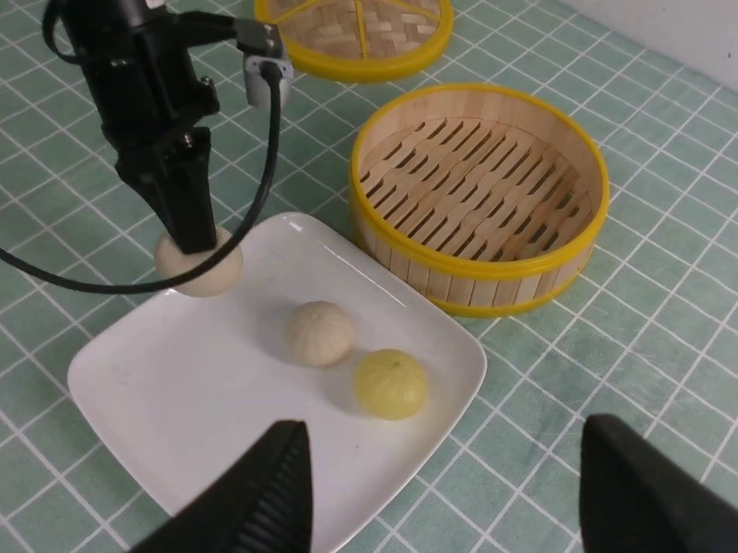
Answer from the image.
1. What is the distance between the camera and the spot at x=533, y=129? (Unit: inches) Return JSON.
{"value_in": 26}
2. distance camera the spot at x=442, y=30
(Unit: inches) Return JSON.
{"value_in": 31}
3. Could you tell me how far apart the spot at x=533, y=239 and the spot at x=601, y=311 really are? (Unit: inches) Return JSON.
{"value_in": 3}
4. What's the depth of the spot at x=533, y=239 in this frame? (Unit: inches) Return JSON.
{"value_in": 24}
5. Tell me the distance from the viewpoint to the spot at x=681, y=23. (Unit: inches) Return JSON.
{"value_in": 31}
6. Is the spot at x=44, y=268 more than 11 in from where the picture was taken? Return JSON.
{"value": true}
